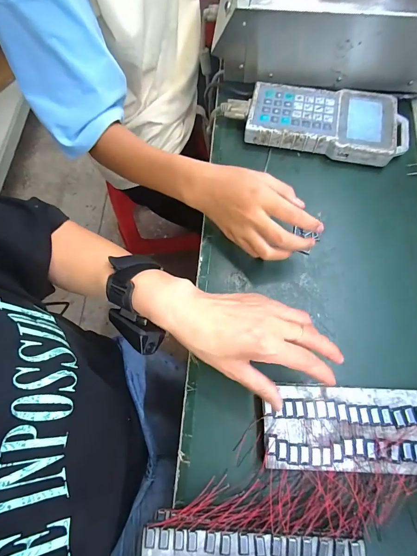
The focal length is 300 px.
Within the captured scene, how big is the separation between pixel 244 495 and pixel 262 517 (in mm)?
24

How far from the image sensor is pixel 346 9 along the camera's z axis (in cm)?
39.0

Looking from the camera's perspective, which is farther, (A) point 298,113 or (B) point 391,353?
(A) point 298,113

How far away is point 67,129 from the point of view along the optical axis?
0.443 metres

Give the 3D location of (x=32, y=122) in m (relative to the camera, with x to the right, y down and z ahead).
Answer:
(-0.731, -0.641, 1.281)

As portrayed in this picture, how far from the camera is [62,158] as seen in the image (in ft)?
4.354

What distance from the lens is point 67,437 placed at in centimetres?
25.9

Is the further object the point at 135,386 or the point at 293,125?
the point at 135,386

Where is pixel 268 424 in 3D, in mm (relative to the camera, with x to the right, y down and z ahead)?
(64, 157, 320)

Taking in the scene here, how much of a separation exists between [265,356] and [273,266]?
16.2cm

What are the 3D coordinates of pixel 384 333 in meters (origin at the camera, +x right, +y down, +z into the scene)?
(0.211, 0.067, 0.362)

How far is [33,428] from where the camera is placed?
23.0cm

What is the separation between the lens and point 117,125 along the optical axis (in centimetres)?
46.0

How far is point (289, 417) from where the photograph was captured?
0.320 m

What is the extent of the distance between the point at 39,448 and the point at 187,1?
73.0 cm

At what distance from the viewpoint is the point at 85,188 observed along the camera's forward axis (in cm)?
132.4

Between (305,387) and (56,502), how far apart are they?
25.0 cm

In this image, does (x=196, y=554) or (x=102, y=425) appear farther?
(x=102, y=425)

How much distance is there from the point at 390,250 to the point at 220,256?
0.222 m

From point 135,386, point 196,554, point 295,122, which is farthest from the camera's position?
point 135,386

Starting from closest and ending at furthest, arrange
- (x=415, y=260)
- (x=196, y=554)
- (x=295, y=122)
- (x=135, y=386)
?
(x=196, y=554) → (x=415, y=260) → (x=295, y=122) → (x=135, y=386)

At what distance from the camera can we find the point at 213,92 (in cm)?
53.6

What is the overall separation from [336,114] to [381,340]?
314 millimetres
